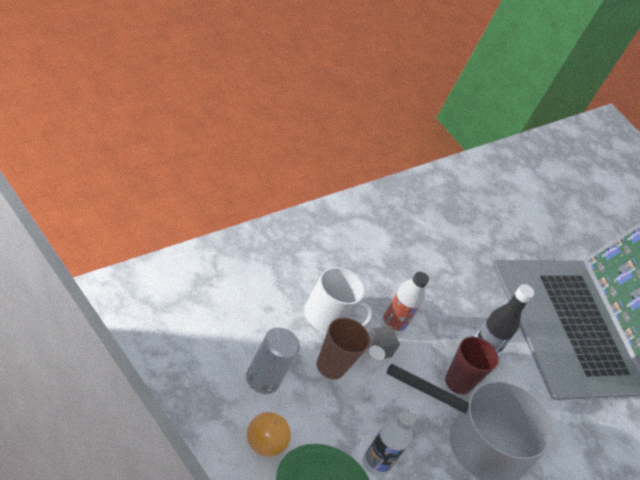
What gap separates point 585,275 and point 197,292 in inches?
35.69

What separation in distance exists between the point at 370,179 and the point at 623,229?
1099mm

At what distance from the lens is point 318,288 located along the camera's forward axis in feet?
8.198

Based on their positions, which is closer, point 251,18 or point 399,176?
point 399,176

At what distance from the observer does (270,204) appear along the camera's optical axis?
3.783 m

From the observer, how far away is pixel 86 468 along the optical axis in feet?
6.384

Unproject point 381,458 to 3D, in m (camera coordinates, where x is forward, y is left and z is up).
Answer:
(2.320, -0.108, -0.385)

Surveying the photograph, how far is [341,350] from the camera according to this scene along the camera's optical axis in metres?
2.388

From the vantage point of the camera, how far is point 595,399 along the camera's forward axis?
266.9cm

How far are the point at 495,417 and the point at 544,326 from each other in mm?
289

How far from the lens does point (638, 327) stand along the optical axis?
2783mm

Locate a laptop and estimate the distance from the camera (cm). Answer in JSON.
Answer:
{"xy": [583, 319], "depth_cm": 279.5}

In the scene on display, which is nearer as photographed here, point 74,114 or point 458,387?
point 458,387

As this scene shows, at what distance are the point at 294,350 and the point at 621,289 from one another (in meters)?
0.871

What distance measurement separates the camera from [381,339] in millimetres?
2515

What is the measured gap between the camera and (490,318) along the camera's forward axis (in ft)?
8.277

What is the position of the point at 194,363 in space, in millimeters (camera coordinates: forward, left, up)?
(2382, 227, -223)

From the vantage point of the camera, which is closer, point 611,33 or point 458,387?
point 458,387

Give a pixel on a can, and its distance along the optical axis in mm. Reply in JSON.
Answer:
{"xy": [272, 360], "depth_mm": 2316}
